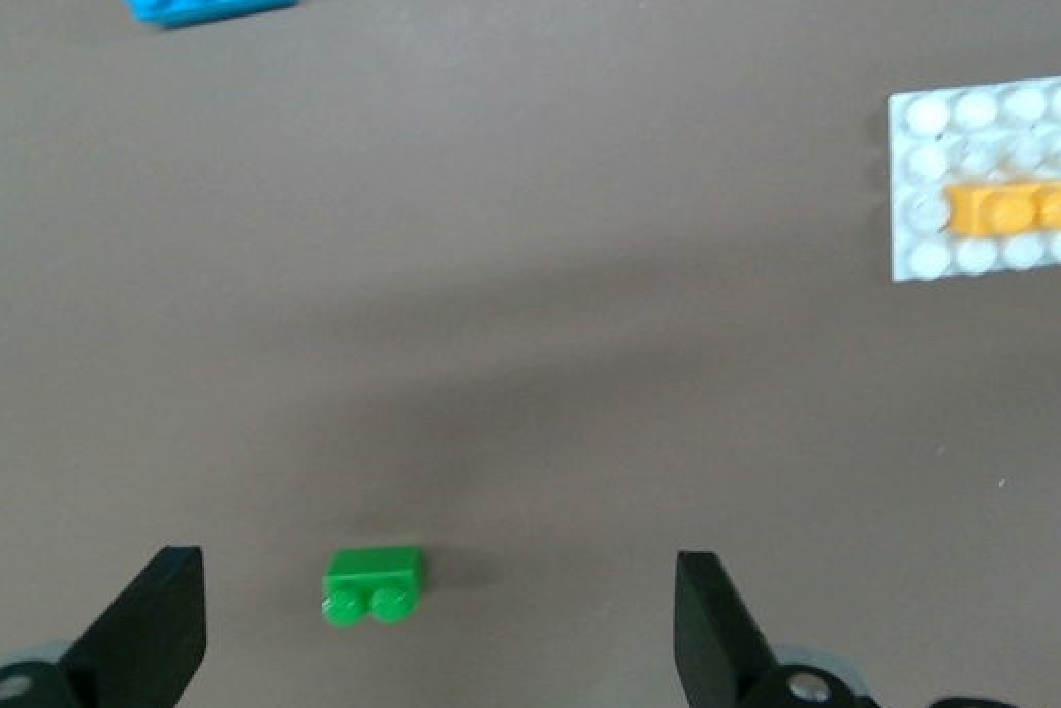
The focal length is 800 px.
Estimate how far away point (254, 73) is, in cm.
53.4
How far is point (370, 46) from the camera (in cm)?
53.0
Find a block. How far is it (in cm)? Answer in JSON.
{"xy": [1014, 207], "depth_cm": 50.0}
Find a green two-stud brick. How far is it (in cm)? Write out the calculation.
Pixel: (374, 585)
Edge pixels: (323, 588), (424, 583)
Apparent size = sqrt((424 - 323)^2 + (588 - 583)^2) = 101 px
Real size ≈ 7.0 cm
Depth = focal length * real size / apparent size = 800 * 7.0 / 101 = 55.4 cm
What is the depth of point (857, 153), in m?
0.543
